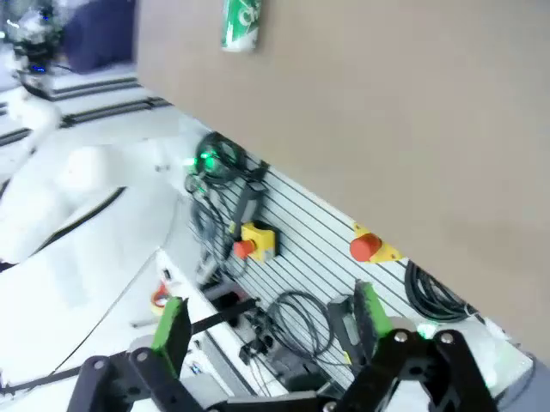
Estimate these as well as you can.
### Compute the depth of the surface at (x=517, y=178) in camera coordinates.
22.5 cm.

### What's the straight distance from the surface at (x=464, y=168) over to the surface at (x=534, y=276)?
13.5 cm.

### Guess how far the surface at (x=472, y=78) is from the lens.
23.1 cm.

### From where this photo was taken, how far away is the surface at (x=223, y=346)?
89.2 cm.

